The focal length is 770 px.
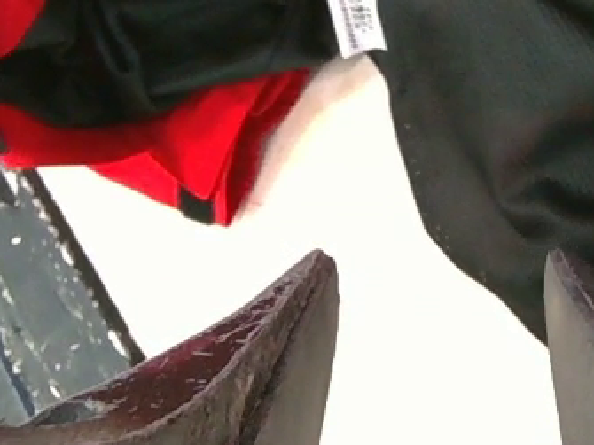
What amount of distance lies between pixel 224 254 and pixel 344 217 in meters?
0.07

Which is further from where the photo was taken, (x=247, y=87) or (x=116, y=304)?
(x=116, y=304)

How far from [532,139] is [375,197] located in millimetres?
116

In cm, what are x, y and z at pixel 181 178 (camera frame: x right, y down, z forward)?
(-5.1, -2.1, 37.6)

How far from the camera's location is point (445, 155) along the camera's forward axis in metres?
0.29

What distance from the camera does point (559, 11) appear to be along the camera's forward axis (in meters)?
0.24

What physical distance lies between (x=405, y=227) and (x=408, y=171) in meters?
0.05

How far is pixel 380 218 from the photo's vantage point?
358 mm

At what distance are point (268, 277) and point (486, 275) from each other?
13.1 centimetres

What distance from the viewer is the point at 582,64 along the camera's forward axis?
24.0 cm

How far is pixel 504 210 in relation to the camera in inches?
10.63

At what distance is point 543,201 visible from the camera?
26.0cm

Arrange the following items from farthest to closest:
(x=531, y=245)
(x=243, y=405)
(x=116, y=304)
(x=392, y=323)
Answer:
(x=116, y=304), (x=392, y=323), (x=531, y=245), (x=243, y=405)

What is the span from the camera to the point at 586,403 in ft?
0.34

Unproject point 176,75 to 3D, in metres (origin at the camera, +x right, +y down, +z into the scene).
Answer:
(-0.053, -0.067, 0.363)

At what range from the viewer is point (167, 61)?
14.24 inches

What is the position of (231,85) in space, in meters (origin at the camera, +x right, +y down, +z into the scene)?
(-0.029, -0.064, 0.369)

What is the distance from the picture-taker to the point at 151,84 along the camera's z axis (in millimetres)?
364

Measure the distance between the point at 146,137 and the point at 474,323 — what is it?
0.577 feet

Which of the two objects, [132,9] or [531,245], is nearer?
[531,245]

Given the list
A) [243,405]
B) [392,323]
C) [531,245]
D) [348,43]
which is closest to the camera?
[243,405]

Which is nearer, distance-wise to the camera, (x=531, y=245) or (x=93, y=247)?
(x=531, y=245)

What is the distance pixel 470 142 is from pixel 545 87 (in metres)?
0.04
